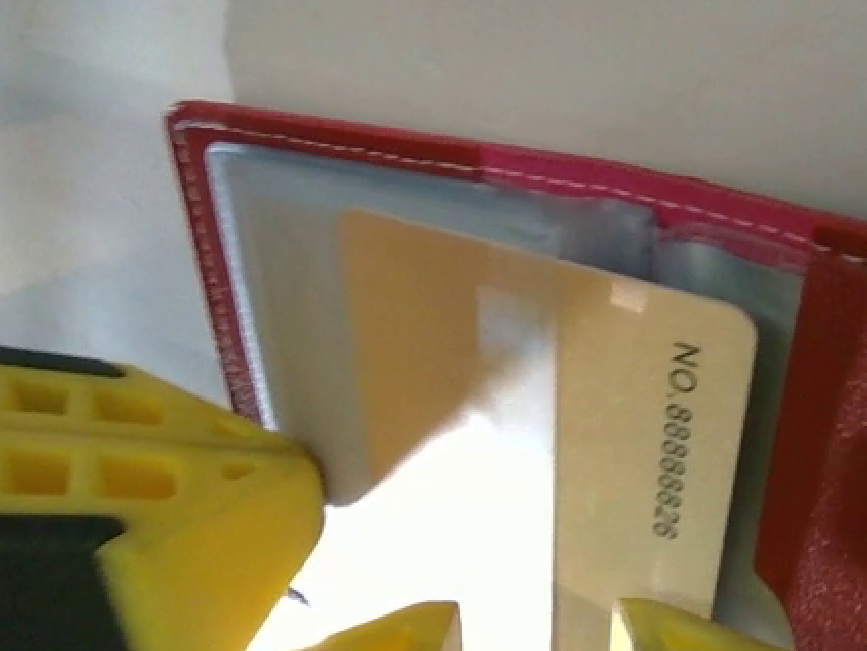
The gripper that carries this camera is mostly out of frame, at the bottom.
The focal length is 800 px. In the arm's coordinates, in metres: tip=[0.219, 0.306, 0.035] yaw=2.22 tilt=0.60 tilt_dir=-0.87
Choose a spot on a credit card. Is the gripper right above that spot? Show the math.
Credit card: at (562, 406)
Where the gripper would land: (583, 589)
Offset right in the picture ≈ -0.003 m
Offset up in the picture ≈ 0.025 m
Picture right, in the arm's axes = (cos(yaw), sin(yaw)) = (cos(2.22), sin(2.22)) = (-0.605, 0.797)
Picture up, in the arm's axes = (-sin(yaw), cos(yaw)) = (-0.797, -0.605)
Move = offset right × picture right + offset up × picture up = -0.003 × (-0.605, 0.797) + 0.025 × (-0.797, -0.605) = (-0.018, -0.018) m
New position = tip + move = (0.219, 0.306) + (-0.018, -0.018) = (0.201, 0.288) m
Distance to move = √((-0.018)² + (-0.018)²) = 0.025 m
Lined up (within 0.02 m)? 0.025 ≥ 0.02, so no
